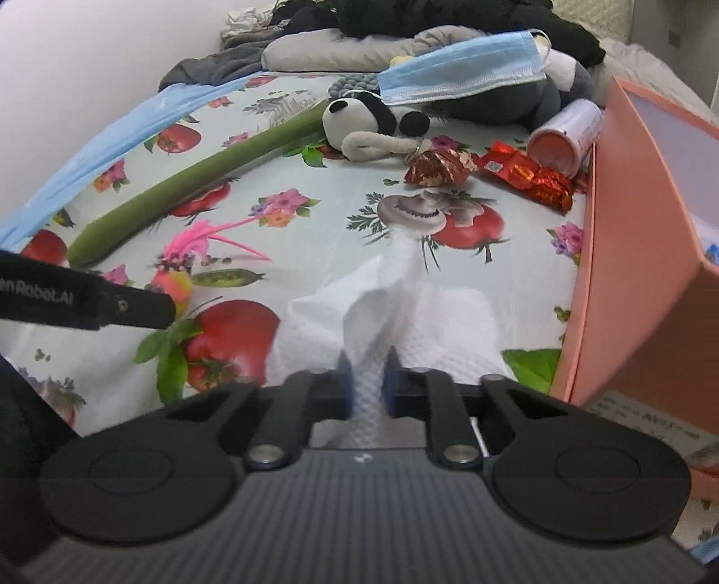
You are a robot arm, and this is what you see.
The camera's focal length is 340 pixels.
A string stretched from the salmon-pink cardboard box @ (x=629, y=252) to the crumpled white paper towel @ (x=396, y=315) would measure 4.2 inches.
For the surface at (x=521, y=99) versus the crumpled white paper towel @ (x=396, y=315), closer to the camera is the crumpled white paper towel @ (x=396, y=315).
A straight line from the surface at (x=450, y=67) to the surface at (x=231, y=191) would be 10.1 inches long.
